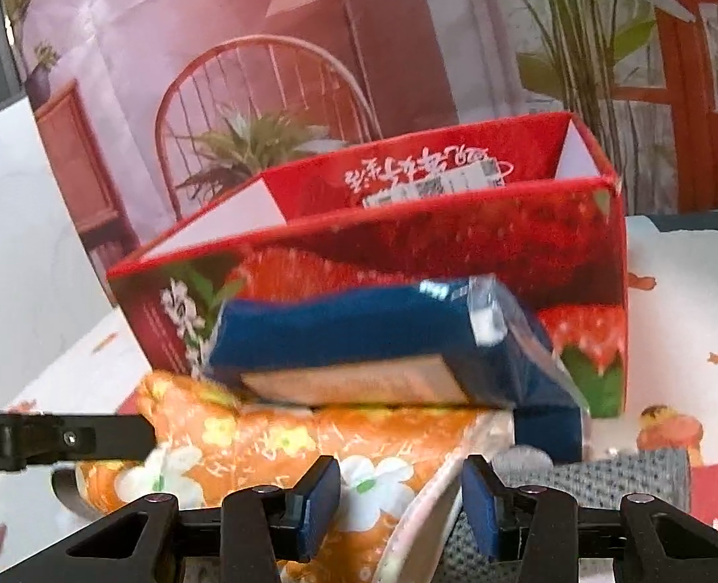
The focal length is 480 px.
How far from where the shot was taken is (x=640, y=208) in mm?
582

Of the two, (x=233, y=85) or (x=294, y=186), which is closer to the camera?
(x=294, y=186)

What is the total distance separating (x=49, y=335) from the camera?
1142 millimetres

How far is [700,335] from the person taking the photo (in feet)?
0.869

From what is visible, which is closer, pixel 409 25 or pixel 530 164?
pixel 530 164

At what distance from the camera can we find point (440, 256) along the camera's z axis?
0.720ft

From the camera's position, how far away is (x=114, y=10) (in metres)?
0.712

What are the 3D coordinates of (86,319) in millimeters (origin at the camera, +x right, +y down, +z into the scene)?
(-721, 55, 1157)

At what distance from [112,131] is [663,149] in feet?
3.061

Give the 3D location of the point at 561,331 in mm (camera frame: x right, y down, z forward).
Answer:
(95, 17, 217)

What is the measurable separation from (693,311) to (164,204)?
0.870 m

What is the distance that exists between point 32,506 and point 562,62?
0.738 metres

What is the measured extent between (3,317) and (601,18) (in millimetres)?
1419

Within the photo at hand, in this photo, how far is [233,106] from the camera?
2.423ft

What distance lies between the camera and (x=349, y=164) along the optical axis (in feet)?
1.505

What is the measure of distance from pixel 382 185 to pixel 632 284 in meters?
0.240

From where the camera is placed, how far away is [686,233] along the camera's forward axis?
40.0cm

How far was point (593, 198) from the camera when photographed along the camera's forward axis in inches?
7.20

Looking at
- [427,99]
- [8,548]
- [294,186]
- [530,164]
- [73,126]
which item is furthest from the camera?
[73,126]

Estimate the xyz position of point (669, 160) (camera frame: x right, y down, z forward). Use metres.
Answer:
(0.400, -0.184, 0.537)

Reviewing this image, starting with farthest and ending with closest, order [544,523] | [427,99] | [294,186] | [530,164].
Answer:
[427,99] > [294,186] > [530,164] > [544,523]

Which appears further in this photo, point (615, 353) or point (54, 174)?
point (54, 174)

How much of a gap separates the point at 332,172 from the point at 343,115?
26.2 centimetres
